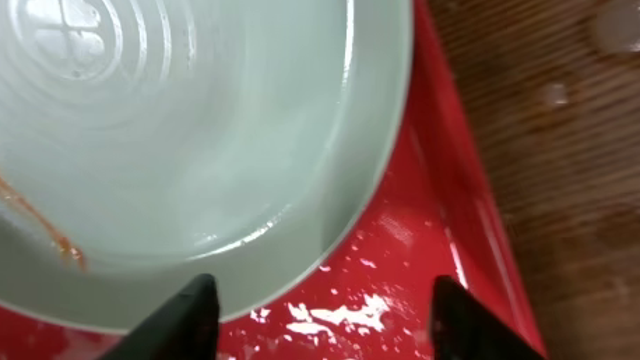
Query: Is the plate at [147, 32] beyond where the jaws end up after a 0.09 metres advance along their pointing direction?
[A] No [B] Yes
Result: A
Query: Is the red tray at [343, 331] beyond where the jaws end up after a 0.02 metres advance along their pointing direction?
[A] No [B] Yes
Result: B
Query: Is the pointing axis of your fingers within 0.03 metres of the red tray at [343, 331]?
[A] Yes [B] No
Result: B
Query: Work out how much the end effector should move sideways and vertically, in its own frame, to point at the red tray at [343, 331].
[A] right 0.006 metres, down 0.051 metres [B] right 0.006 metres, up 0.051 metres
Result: A
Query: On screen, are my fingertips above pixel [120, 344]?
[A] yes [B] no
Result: A
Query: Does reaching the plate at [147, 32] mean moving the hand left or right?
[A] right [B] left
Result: B
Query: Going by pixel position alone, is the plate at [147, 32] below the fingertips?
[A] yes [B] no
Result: B
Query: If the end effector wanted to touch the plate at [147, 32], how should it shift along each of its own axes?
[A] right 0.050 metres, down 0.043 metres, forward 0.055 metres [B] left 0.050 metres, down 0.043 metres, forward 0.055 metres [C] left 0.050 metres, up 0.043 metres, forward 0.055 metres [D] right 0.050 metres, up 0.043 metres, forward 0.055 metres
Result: C
